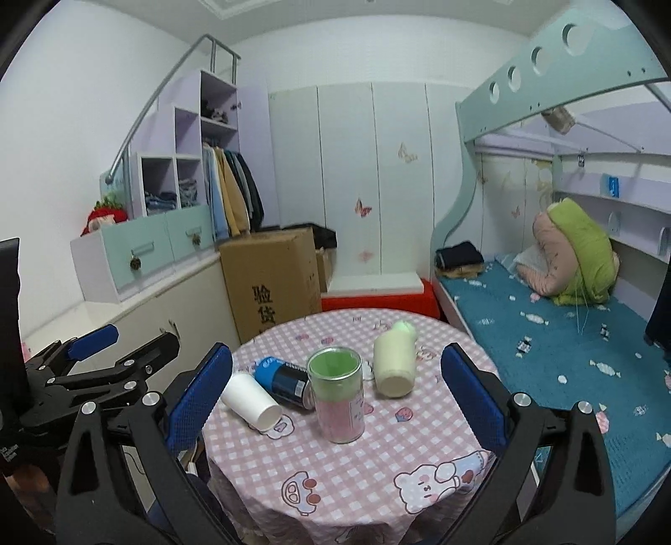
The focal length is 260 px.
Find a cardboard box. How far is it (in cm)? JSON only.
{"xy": [325, 256], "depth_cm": 171.7}
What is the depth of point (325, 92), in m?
1.57
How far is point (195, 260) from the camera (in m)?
1.22
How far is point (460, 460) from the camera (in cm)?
24.7
